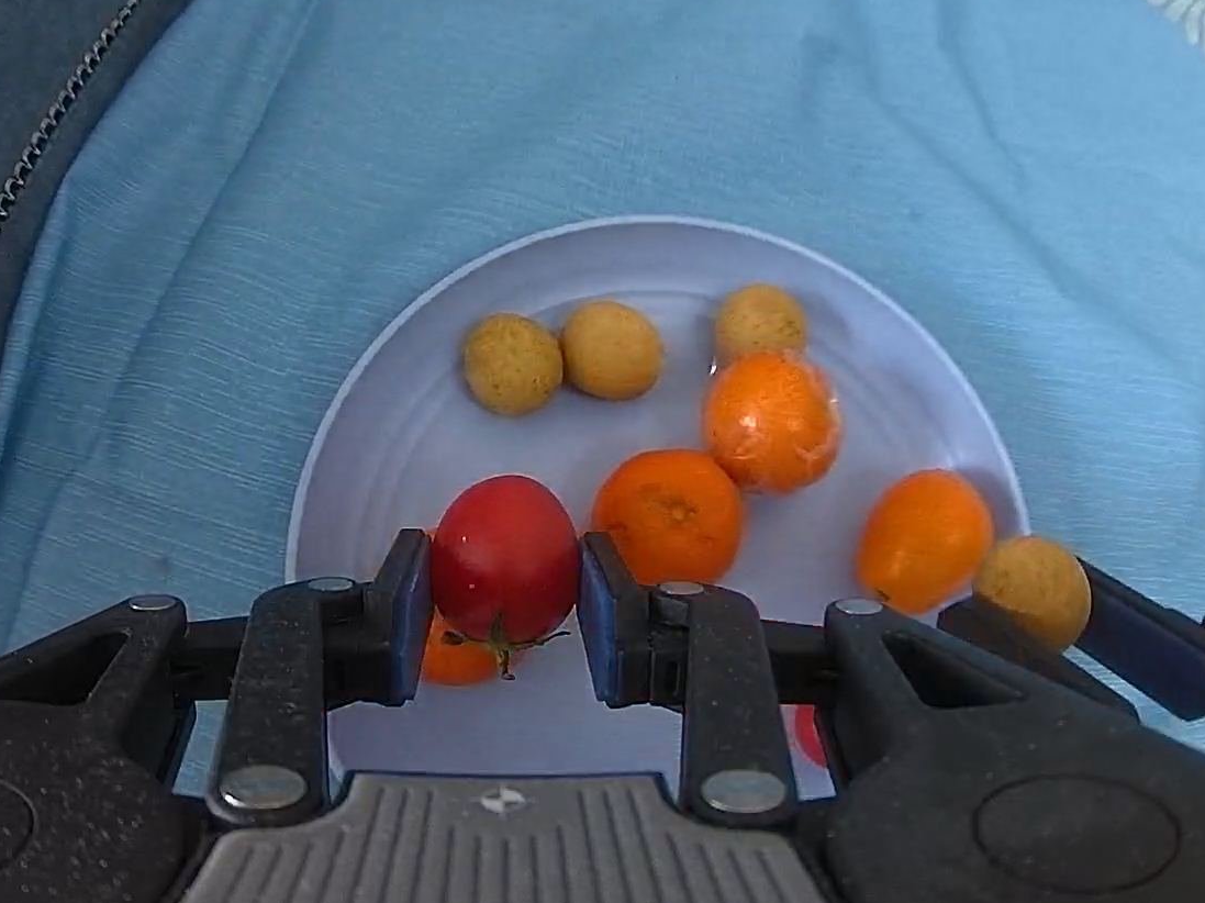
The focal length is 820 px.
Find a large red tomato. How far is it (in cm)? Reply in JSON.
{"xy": [504, 567], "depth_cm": 13.1}
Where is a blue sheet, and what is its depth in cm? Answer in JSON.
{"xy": [1016, 76], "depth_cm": 29.5}
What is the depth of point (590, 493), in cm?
20.8
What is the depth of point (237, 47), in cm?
27.2
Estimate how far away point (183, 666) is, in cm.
8.8
